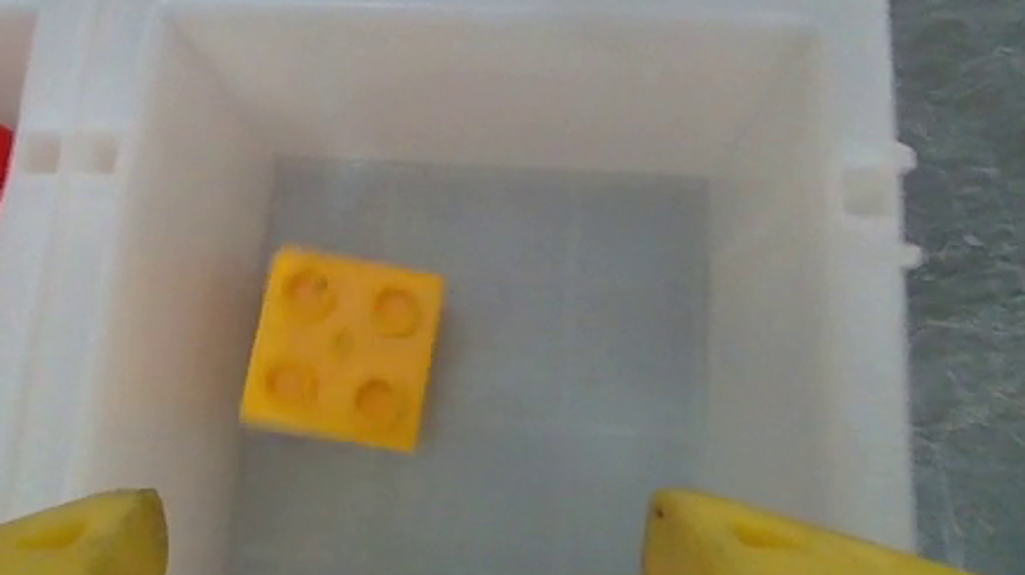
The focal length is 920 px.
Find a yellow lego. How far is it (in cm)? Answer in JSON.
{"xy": [340, 347], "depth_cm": 16.2}
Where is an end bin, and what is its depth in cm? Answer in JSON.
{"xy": [511, 12], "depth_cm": 14.0}
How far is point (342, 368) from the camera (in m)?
0.16
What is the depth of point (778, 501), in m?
0.14
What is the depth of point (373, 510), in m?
0.19
